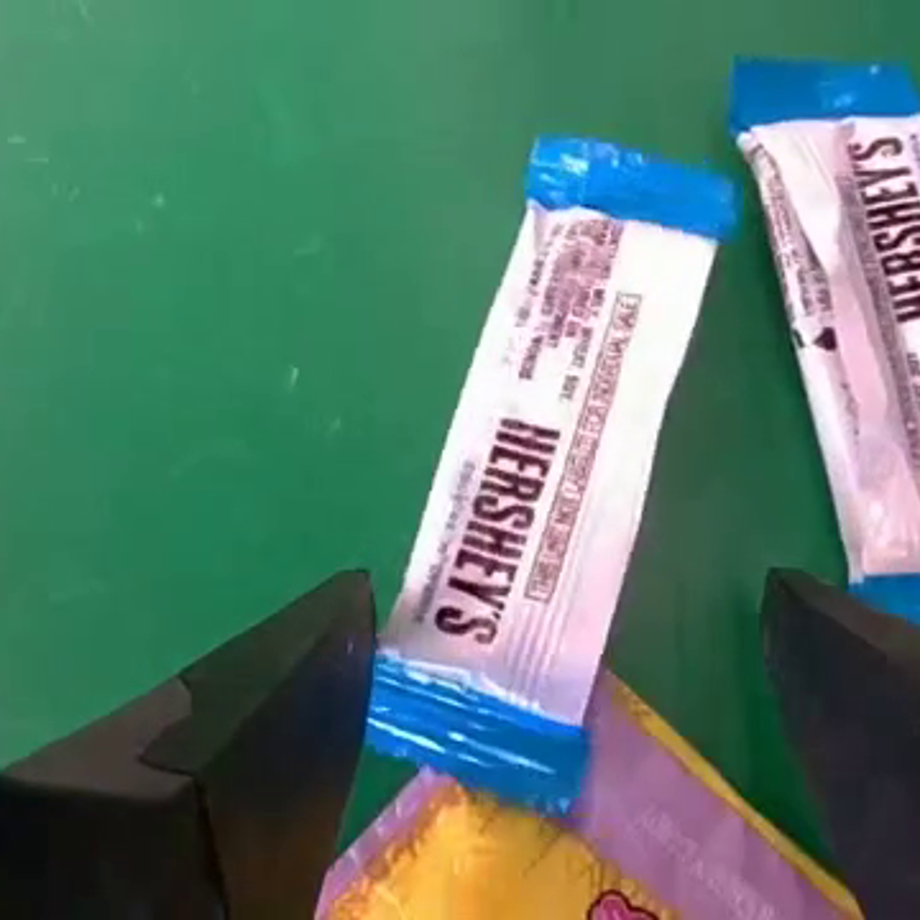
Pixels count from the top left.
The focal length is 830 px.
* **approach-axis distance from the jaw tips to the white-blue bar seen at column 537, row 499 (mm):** 7
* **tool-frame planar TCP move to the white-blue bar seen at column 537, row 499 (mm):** left 6; up 13
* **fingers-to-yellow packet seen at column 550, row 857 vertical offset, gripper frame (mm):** down 25
